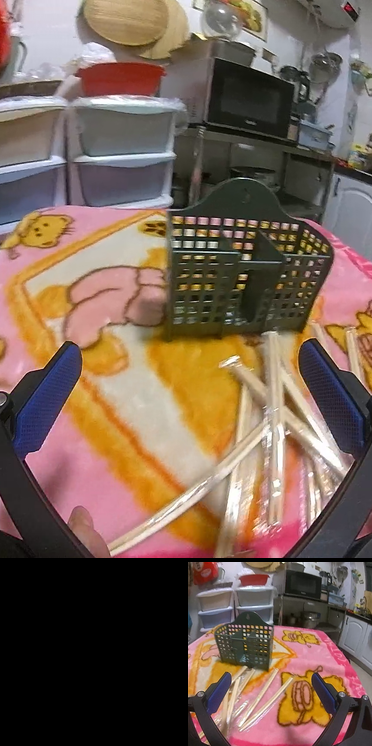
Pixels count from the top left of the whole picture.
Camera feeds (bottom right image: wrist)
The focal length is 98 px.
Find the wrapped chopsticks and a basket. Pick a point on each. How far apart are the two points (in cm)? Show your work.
Wrapped chopsticks: at (261, 694), depth ≈ 21.1 cm
Basket: at (244, 645), depth ≈ 27.0 cm
Gap across the image ≈ 12.6 cm
Depth gap = 27.0 − 21.1 = 5.9 cm
Straight-line distance = √(gap across the image² + depth gap²) = √(12.6² + 5.9²) = 13.9 cm
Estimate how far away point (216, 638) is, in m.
0.268
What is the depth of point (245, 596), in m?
0.722
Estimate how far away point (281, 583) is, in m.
0.805
